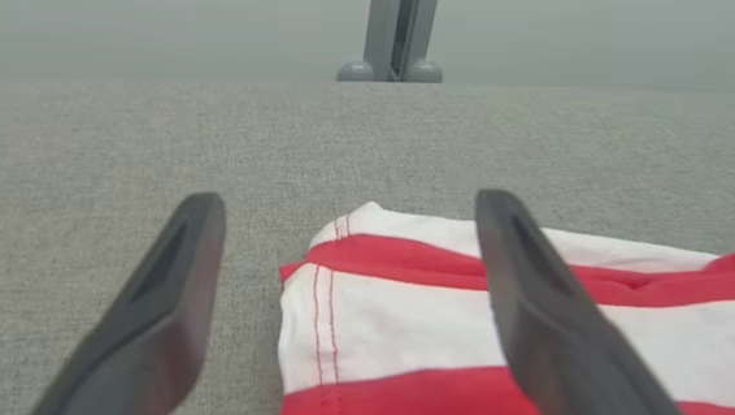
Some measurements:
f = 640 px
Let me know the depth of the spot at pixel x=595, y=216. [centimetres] 29.0 cm
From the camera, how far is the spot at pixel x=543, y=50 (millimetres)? 714 mm
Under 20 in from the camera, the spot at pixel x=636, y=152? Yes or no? yes
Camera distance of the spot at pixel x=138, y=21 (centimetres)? 62.1 cm
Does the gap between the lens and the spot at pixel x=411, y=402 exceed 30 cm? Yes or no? no
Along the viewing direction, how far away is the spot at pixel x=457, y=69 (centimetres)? 72.3 cm
